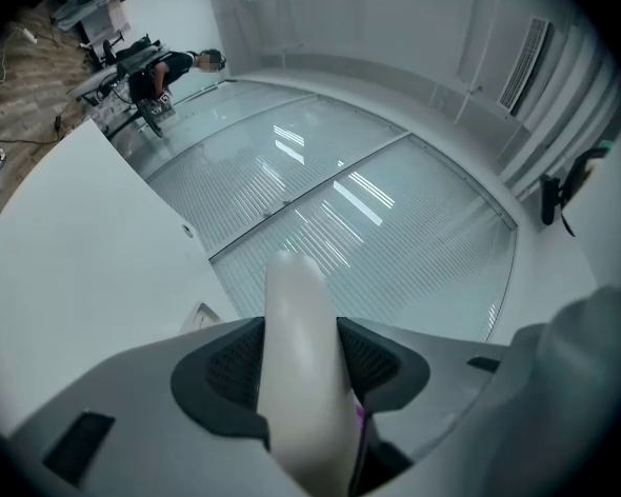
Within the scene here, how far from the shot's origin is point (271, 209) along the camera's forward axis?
0.68 meters

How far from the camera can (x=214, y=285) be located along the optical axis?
0.50 meters

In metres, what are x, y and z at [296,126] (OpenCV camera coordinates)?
(-0.098, -0.923, 1.016)

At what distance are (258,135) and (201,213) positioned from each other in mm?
738

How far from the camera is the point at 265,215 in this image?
0.67 meters

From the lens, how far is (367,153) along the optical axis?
0.85 meters

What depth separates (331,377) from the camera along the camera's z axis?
7.6cm

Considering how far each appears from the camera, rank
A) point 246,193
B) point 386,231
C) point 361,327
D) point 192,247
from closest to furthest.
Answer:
point 361,327
point 192,247
point 386,231
point 246,193

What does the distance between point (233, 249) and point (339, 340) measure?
25.74 inches

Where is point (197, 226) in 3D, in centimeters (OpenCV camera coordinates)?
(-55.7, -10.3, 67.3)

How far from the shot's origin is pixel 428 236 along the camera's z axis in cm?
66.2

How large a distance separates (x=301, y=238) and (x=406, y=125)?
4.481ft

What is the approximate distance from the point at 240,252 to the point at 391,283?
2.056 ft

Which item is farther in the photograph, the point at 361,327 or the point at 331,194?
the point at 331,194

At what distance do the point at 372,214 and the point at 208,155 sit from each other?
3.793ft

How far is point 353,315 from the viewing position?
21.29 inches

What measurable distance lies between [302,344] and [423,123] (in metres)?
1.91

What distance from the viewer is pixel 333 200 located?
0.74 m

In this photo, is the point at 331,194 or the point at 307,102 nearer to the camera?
the point at 331,194

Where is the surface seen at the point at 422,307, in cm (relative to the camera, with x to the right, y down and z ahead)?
(44.1, 23.7, 54.2)

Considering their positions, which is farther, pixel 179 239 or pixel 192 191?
pixel 192 191

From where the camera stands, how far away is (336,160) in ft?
2.76

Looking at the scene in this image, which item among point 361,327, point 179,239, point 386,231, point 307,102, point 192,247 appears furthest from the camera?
point 307,102
